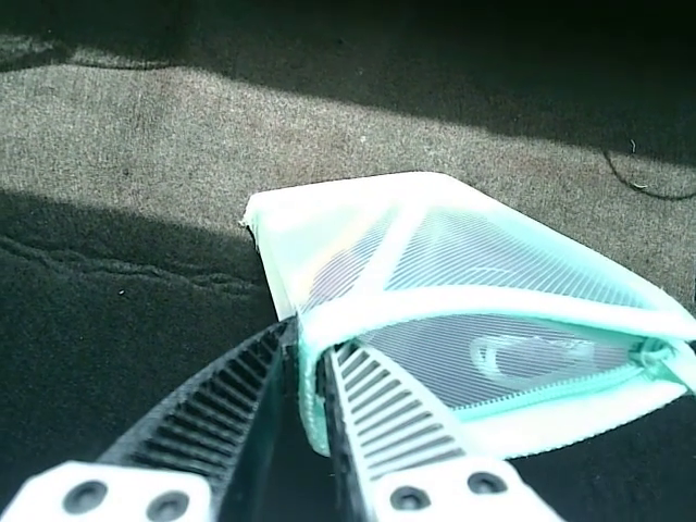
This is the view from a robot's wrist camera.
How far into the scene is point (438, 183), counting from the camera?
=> 24.1 cm
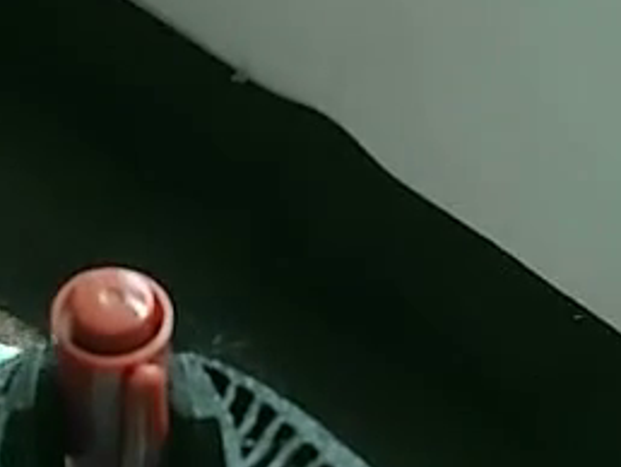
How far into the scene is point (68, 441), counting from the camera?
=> 12.6 cm
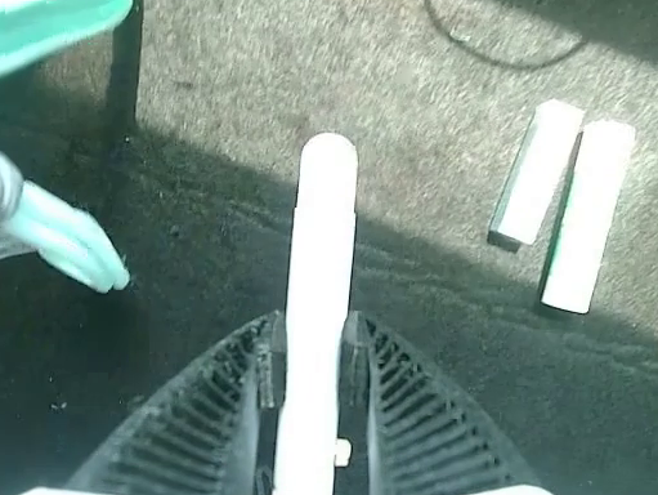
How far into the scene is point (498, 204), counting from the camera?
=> 26.8 cm
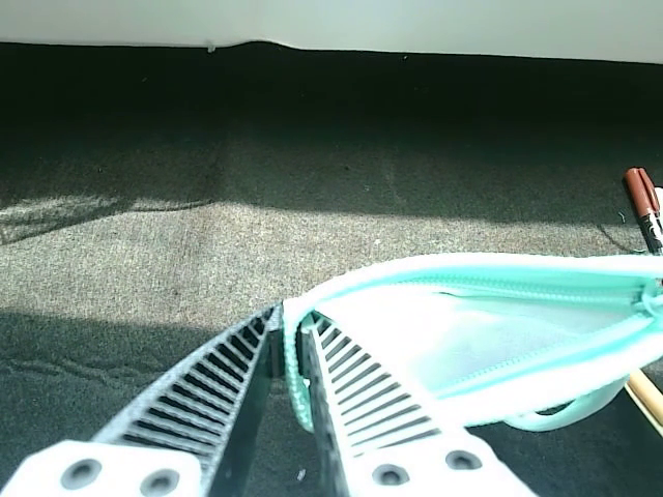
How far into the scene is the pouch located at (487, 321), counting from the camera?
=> 17.4 cm
